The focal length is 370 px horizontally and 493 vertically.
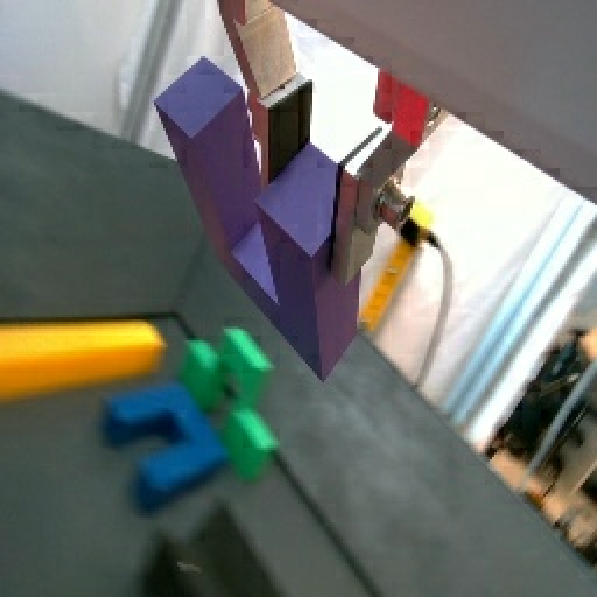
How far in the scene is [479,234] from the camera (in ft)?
1.92

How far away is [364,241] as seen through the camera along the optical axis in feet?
0.41

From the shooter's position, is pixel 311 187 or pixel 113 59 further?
pixel 113 59

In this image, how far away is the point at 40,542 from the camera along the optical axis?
29.2 centimetres

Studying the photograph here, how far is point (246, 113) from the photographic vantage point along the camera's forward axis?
169 millimetres

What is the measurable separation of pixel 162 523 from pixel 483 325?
0.51m

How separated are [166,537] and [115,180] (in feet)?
1.30

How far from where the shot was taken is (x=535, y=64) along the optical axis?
0.06 meters

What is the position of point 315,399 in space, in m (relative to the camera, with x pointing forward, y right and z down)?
(0.547, 0.037, 0.111)

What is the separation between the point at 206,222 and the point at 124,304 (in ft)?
1.27

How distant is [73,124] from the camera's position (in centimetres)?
48.5

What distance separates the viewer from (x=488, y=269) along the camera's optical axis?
0.58 metres

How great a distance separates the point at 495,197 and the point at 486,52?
1.949 ft

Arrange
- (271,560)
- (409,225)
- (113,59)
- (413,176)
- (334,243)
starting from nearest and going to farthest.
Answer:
(334,243) < (271,560) < (409,225) < (413,176) < (113,59)

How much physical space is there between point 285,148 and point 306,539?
40.5 cm

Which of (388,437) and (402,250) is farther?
(402,250)

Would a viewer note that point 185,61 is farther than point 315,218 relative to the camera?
Yes

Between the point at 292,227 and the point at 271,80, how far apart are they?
3.9cm

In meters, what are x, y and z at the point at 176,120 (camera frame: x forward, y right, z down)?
(0.157, -0.050, -0.059)

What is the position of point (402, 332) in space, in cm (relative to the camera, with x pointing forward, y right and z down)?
(64.2, 19.5, 4.1)

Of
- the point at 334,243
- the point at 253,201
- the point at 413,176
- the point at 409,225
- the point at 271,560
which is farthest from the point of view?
the point at 413,176

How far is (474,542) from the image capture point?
45.9 centimetres

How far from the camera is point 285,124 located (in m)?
0.13
